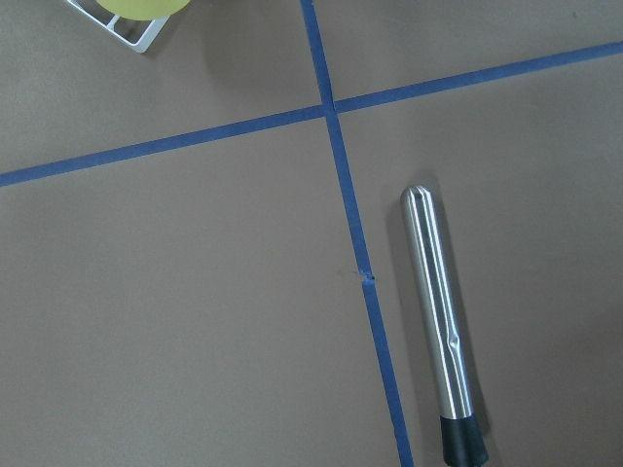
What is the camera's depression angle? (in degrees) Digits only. 89
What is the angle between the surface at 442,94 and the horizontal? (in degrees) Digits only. 0
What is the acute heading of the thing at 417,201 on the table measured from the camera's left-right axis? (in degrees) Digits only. 80
